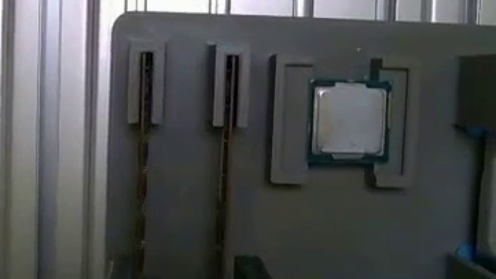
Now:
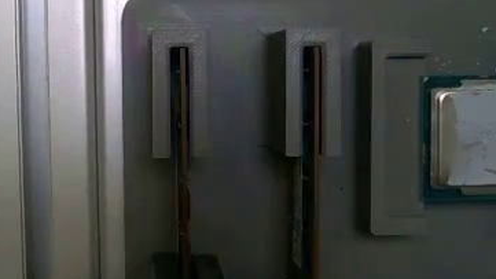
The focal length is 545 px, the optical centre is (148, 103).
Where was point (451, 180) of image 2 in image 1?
[324, 148]
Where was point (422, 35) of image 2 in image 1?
[313, 51]
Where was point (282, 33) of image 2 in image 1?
[215, 45]
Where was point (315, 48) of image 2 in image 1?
[234, 56]
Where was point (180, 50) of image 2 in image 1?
[148, 54]
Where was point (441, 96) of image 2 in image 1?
[321, 92]
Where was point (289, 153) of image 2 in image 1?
[215, 123]
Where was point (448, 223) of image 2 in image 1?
[327, 179]
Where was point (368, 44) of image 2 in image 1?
[275, 55]
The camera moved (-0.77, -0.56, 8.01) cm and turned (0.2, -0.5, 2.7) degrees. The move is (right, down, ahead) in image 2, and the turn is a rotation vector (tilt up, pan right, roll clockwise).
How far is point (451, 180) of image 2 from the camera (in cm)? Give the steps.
Match in image 1: (324, 148)
Lens distortion: small
With the camera's turn undone = (324, 148) rotated by (-0.2, 0.5, -2.7) degrees = (331, 142)
Disparity in x = 331 − 451 = -120 px
Pixels from centre = 331 − 148 = 183 px
Depth = (focal length × move right − pixels from centre × move ahead) ÷ disparity = (545 × (-0.77) − 183 × 8.01) ÷ (-120) = (-419.65 − 1465.83) ÷ (-120) = -1885.48 ÷ (-120) = 15.7 cm
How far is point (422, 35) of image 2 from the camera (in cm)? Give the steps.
Match in image 1: (313, 51)
Lens distortion: small
With the camera's turn undone = (313, 51) rotated by (-0.2, 0.5, -2.7) degrees = (316, 45)
Disparity in x = 316 − 422 = -106 px
Pixels from centre = 316 − 148 = 168 px
Depth = (focal length × move right − pixels from centre × move ahead) ÷ disparity = (545 × (-0.77) − 168 × 8.01) ÷ (-106) = (-419.65 − 1345.68) ÷ (-106) = -1765.33 ÷ (-106) = 16.7 cm
